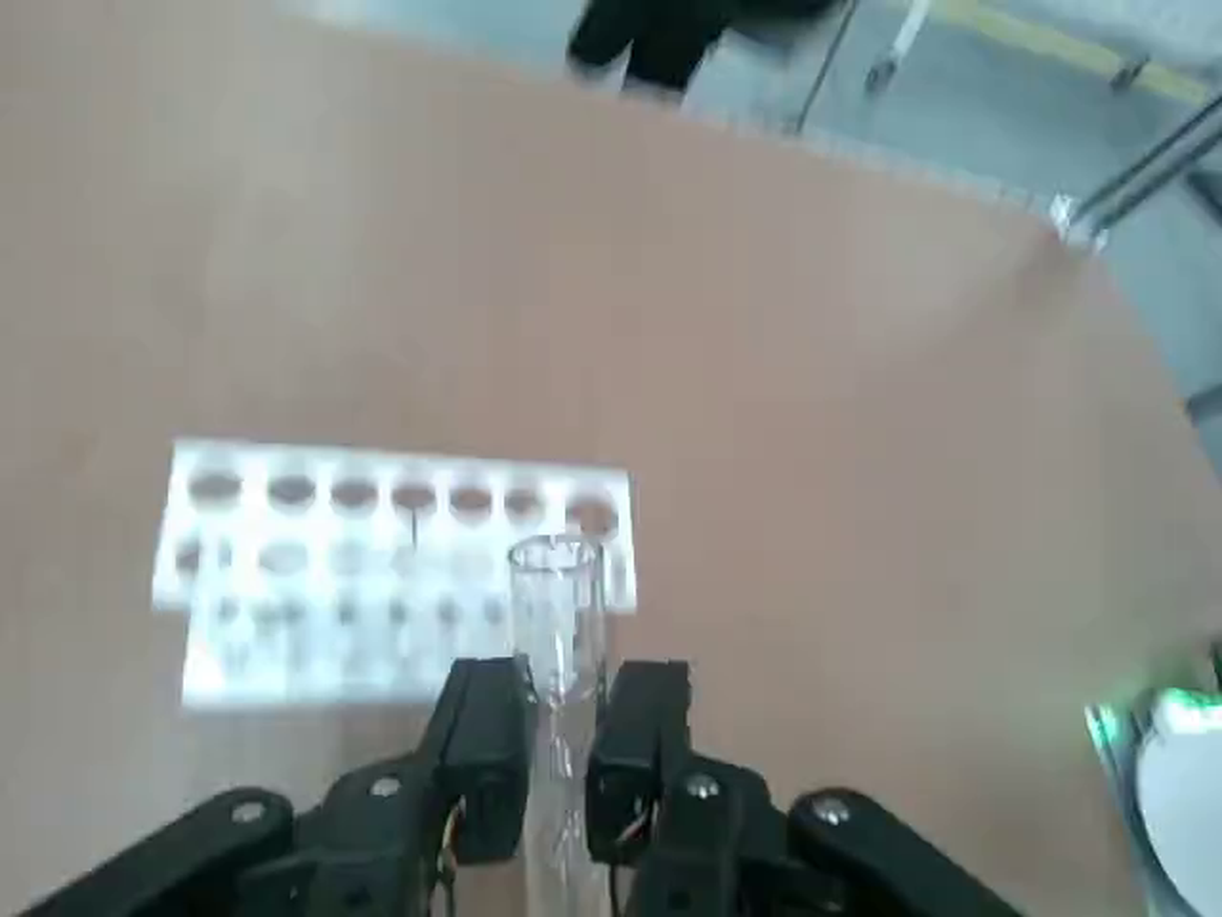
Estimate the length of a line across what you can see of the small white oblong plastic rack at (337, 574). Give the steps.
Physical span ~ 21.9 cm
Edges: (155, 573), (634, 573)
Span in the image = 634 - 155 = 479 px
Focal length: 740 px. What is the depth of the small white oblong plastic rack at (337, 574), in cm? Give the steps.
Distance from the camera = focal length * physical span / span in the image = 740 * 21.9 / 479 = 33.8 cm
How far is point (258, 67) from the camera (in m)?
0.57
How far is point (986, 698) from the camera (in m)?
0.54
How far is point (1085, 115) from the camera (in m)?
2.69
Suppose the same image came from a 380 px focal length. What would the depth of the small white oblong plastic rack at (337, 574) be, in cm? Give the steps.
Distance from the camera = focal length * physical span / span in the image = 380 * 21.9 / 479 = 17.4 cm
